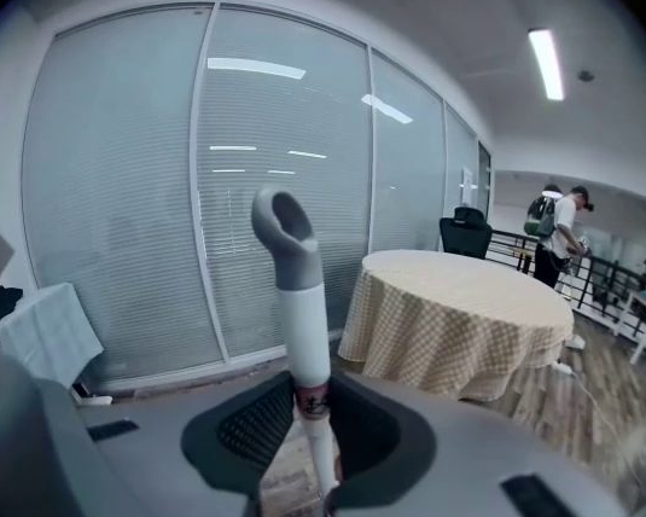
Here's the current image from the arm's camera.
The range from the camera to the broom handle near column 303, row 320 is 3.2in.
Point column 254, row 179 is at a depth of 34.6in.
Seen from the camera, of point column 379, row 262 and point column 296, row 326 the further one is point column 379, row 262.
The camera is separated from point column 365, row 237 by 51.7in.
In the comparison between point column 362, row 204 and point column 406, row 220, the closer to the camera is point column 362, row 204.
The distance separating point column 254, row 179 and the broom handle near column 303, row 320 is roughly 38.3in.
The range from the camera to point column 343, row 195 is 45.4in.
